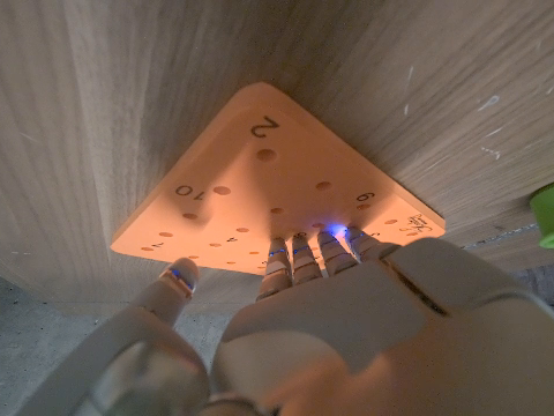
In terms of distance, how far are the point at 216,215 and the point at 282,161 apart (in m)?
0.06

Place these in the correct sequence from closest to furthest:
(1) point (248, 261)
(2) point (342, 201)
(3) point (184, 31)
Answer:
1. (3) point (184, 31)
2. (2) point (342, 201)
3. (1) point (248, 261)

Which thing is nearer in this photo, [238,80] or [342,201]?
[238,80]

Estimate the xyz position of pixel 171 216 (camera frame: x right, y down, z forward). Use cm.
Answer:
(-5.5, 0.4, 14.2)

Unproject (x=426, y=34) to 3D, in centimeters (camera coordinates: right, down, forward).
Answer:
(4.3, -4.5, 7.1)

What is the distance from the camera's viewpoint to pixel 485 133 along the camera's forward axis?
0.333 ft

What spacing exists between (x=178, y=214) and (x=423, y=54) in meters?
0.12

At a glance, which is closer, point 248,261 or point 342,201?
point 342,201

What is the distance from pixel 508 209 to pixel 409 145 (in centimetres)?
11.0

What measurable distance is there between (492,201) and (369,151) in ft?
0.33

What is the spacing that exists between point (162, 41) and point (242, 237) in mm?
107

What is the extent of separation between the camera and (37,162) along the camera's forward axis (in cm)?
12.3

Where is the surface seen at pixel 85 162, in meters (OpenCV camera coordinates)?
(-0.083, -0.018, 0.122)

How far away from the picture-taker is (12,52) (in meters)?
0.08

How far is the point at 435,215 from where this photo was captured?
0.16 meters

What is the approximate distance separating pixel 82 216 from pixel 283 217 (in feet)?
0.40

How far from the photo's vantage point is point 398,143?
10.8 centimetres

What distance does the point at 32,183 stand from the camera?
0.14 metres

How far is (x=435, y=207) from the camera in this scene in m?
0.15

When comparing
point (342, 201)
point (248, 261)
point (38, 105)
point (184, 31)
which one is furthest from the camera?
point (248, 261)

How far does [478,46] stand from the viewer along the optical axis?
0.07 metres

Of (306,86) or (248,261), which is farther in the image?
(248,261)

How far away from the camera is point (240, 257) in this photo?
19.5cm
